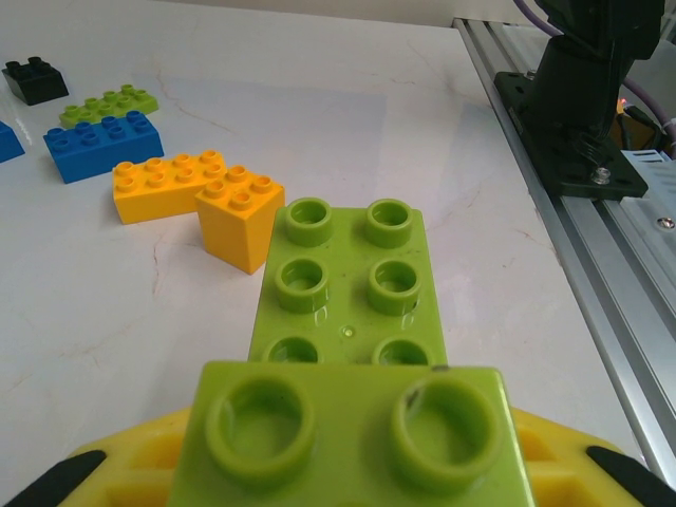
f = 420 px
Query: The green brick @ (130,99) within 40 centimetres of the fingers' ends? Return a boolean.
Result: True
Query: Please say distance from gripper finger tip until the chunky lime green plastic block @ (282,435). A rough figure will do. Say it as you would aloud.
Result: Four centimetres
